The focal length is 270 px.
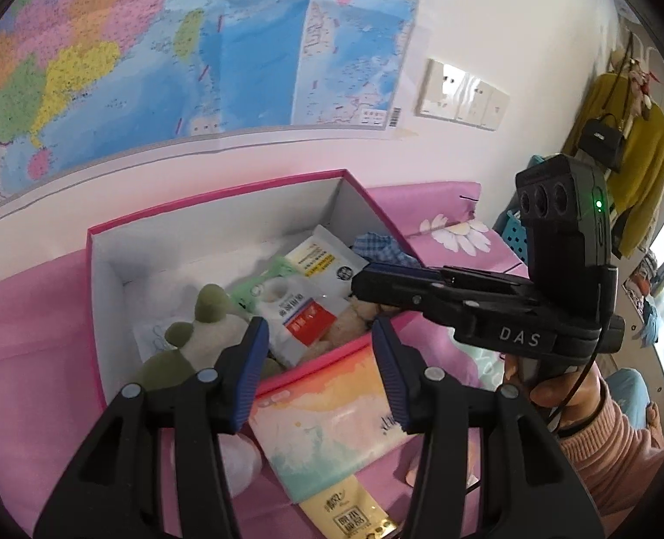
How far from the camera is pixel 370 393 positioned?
7.54 inches

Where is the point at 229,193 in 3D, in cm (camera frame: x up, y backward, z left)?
(7.2, -23.4, 9.7)

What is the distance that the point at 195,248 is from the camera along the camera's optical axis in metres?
0.265

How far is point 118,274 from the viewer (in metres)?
0.223

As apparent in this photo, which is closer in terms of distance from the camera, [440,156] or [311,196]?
[311,196]

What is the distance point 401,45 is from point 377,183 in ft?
0.689

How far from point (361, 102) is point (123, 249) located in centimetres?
30.6

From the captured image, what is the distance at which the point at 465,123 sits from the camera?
36.2cm

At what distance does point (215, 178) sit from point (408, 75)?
263 millimetres

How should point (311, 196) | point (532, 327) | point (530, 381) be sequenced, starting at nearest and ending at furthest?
point (532, 327) → point (530, 381) → point (311, 196)

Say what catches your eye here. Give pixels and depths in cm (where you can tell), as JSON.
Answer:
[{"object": "pink box", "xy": [217, 193], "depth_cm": 22.6}, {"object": "pastel tissue pack", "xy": [330, 423], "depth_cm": 17.0}, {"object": "yellow sachet", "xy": [352, 518]}, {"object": "blue checked cloth", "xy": [382, 245], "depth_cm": 25.1}, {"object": "white wipes pack", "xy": [325, 262], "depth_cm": 27.2}, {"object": "green-and-white plush toy", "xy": [199, 327], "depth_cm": 18.2}]

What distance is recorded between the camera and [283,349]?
20.9 centimetres

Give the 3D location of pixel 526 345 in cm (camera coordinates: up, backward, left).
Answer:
(-3.3, -8.8, -8.3)

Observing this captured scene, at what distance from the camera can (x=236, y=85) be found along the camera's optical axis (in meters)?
0.189

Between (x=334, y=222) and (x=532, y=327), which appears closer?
(x=532, y=327)

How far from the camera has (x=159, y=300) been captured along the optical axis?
0.243 meters

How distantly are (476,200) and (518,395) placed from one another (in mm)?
563

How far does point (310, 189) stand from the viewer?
0.287 meters
